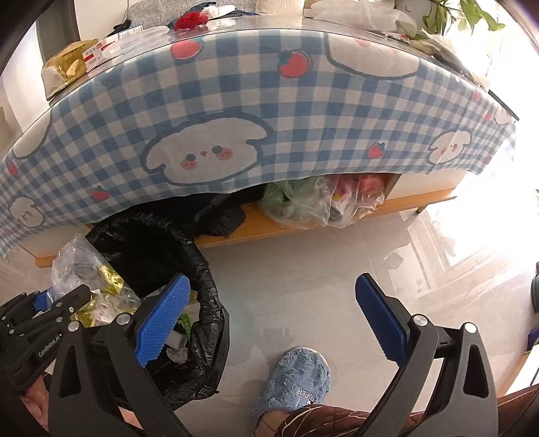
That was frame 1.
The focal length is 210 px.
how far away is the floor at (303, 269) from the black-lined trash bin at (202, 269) 323 mm
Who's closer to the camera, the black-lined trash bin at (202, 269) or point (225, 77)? point (225, 77)
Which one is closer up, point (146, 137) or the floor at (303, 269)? point (146, 137)
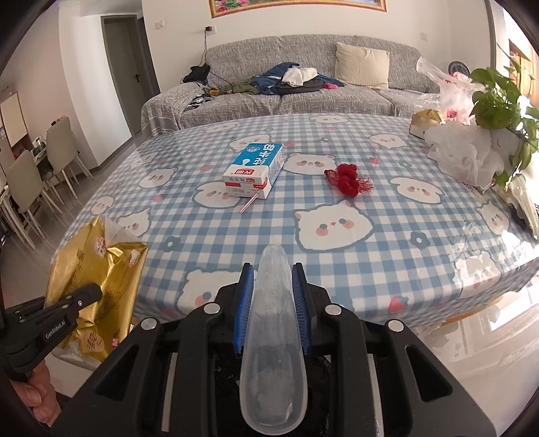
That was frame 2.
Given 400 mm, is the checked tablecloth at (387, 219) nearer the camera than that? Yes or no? yes
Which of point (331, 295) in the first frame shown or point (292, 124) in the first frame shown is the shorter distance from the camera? point (292, 124) in the first frame shown
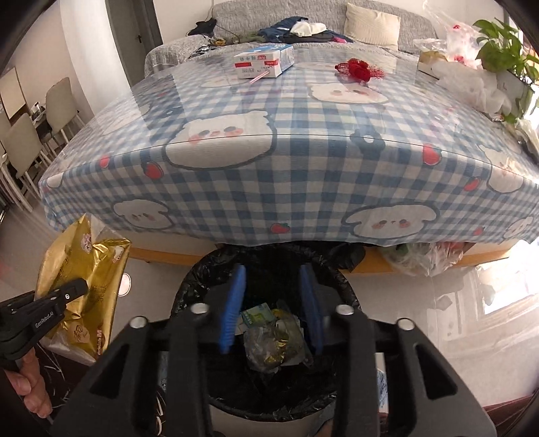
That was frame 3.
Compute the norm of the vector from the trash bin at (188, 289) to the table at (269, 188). 218 mm
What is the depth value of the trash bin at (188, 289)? 296 mm
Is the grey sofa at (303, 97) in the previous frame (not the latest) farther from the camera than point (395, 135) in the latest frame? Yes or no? yes
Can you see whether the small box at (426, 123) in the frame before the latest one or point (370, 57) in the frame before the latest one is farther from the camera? point (370, 57) in the frame before the latest one
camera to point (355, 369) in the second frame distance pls 44 mm
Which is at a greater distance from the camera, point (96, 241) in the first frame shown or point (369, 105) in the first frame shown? point (96, 241) in the first frame shown
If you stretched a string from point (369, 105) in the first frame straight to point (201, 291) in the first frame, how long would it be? 258 mm
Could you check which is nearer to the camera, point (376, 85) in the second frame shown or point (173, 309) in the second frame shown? point (173, 309) in the second frame shown
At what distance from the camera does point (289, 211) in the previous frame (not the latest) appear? 292 mm
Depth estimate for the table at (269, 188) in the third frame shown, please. 194 mm
